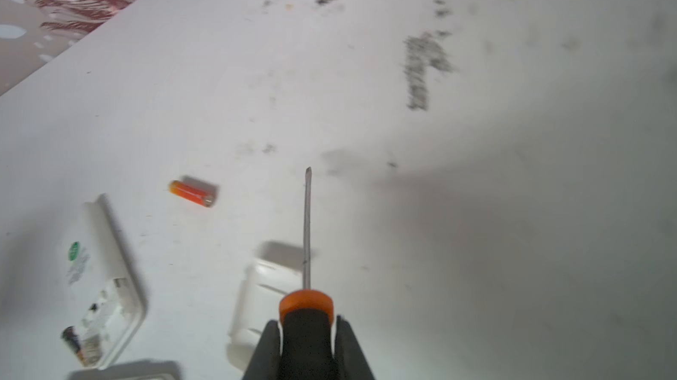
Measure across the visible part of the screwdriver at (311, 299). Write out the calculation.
Physical size ≈ 1.5 cm
Opposite edges: (282, 298), (331, 300)
Apparent size = √((331 − 282)² + (300 − 298)²) = 49 px
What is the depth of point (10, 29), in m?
0.457
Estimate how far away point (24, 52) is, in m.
0.497
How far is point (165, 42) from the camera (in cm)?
30.3
